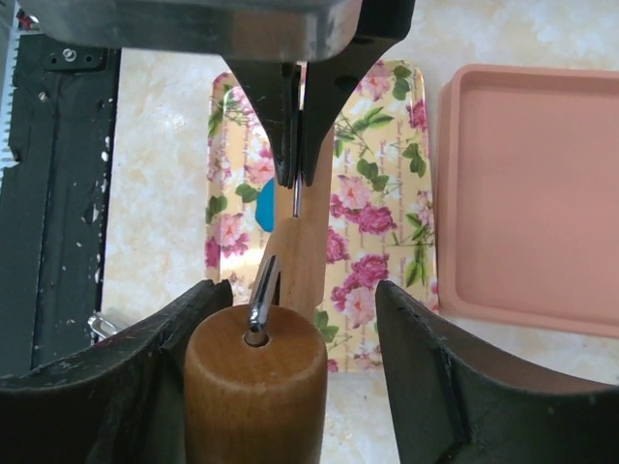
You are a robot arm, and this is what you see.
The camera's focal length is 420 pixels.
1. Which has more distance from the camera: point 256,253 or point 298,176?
point 256,253
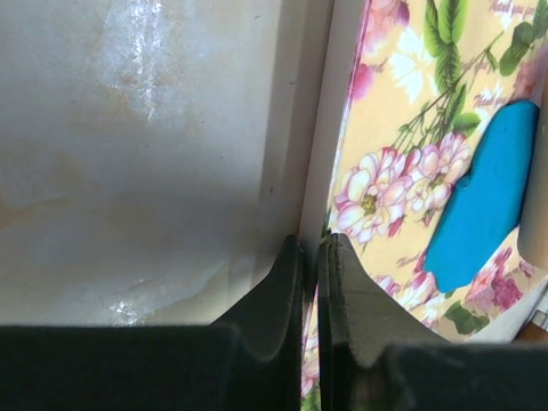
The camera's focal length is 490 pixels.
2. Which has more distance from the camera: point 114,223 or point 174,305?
point 174,305
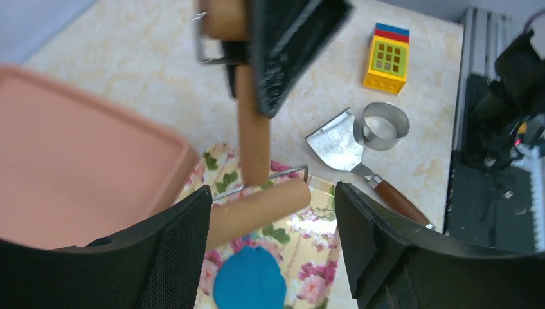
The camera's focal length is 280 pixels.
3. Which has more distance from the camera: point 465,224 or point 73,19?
point 73,19
